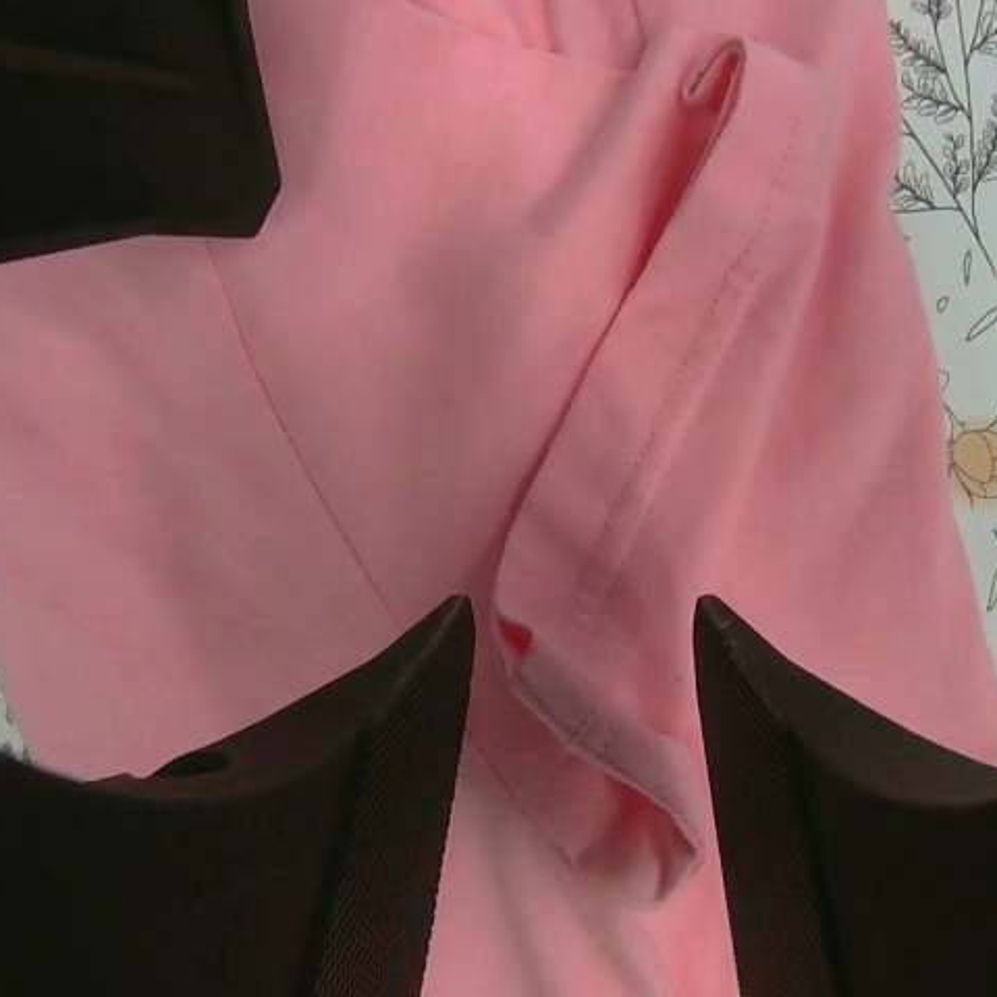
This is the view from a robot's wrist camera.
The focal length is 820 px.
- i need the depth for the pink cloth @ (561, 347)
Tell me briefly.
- Somewhere near 0.170 m.
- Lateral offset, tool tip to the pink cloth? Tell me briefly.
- 0.004 m left to line up with the pink cloth.
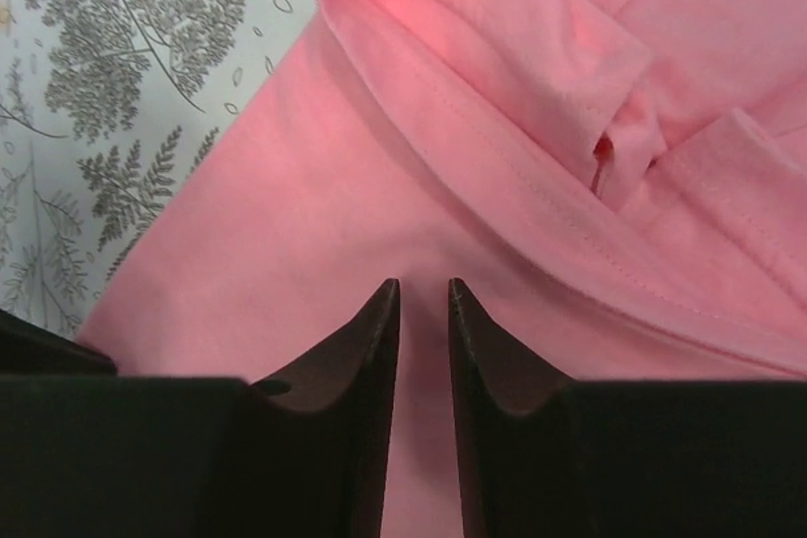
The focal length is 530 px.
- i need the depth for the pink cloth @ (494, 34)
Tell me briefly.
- Somewhere near 0.147 m.
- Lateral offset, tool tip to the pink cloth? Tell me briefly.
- 0.020 m right to line up with the pink cloth.
